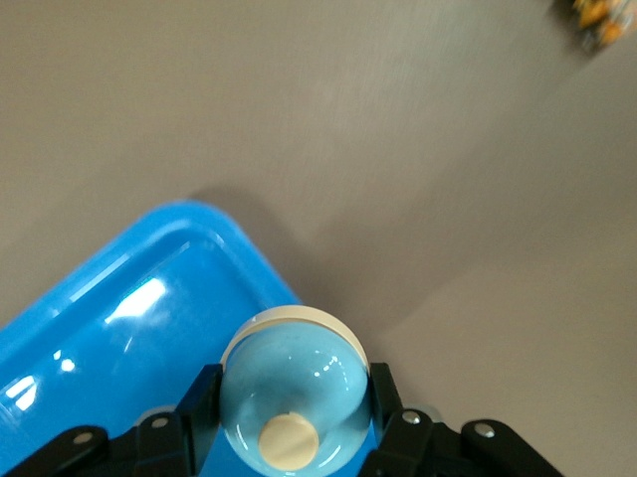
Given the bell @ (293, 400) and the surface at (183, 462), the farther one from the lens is the bell @ (293, 400).
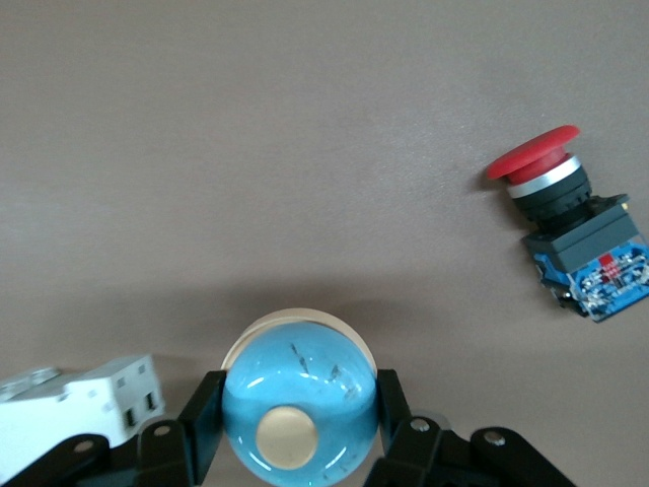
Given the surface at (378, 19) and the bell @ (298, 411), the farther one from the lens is the surface at (378, 19).
